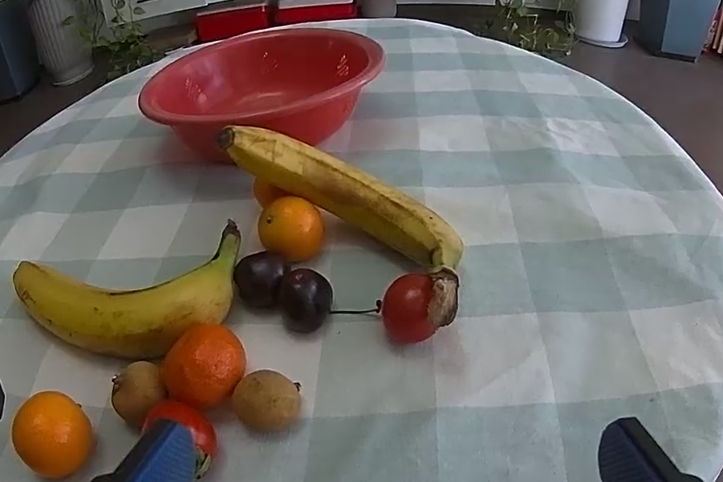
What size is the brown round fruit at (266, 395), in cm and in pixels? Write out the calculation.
Physical size: about 2.4 cm
Edges: (266, 370), (266, 431)
Size in pixels = 431 - 370 = 61 px
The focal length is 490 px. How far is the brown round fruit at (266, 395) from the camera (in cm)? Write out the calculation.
Distance from the camera = focal length * physical size / size in pixels = 490 * 2.4 / 61 = 19.3 cm
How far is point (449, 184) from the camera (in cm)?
30.9
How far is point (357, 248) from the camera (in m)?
0.271
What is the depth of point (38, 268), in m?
0.234
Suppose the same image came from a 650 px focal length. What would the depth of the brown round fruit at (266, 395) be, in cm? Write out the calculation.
Distance from the camera = focal length * physical size / size in pixels = 650 * 2.4 / 61 = 25.6 cm
